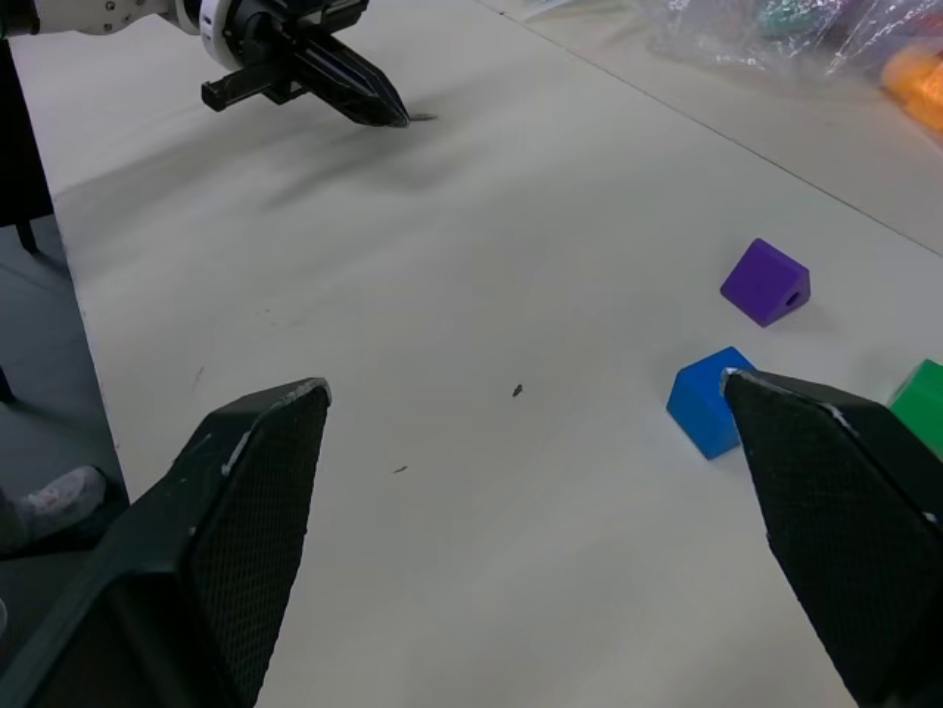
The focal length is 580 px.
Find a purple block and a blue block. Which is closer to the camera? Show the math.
Purple block: at (768, 283), depth ≈ 27.2 cm
Blue block: at (699, 409), depth ≈ 22.8 cm
Comparison: 22.8 < 27.2
Closer: blue block
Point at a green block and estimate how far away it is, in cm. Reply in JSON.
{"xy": [918, 398], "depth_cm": 21.7}
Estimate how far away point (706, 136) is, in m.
0.387
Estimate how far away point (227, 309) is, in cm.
31.0
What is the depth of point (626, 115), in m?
0.408
